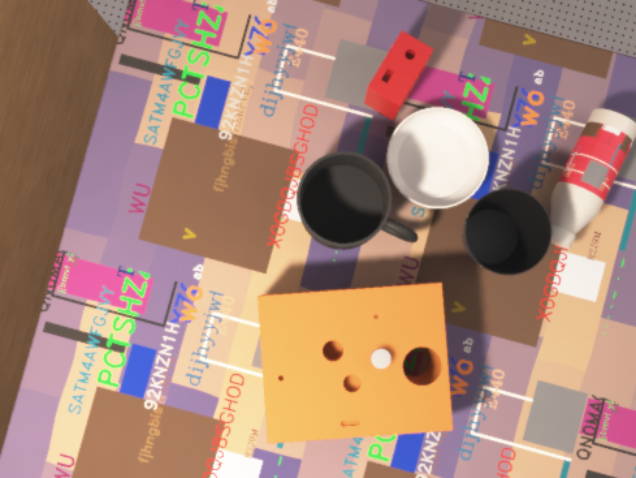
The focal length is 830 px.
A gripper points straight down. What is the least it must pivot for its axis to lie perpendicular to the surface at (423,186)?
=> 1°
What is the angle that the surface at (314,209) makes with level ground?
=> 0°
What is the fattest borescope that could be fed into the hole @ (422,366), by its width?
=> 4 centimetres
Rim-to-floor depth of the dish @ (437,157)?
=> 2 centimetres
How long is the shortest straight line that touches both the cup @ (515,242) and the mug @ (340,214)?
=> 4 centimetres
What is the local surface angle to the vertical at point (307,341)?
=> 90°
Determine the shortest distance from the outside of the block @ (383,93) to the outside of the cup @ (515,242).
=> 12 centimetres
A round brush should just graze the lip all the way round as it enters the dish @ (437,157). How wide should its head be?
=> 10 centimetres
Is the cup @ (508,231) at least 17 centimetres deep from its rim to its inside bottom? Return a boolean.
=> False
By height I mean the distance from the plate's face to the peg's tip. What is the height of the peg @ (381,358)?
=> 1 centimetre
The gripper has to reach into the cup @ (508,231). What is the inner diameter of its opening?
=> 8 centimetres
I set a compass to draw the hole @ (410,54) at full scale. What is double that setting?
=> 1 centimetre
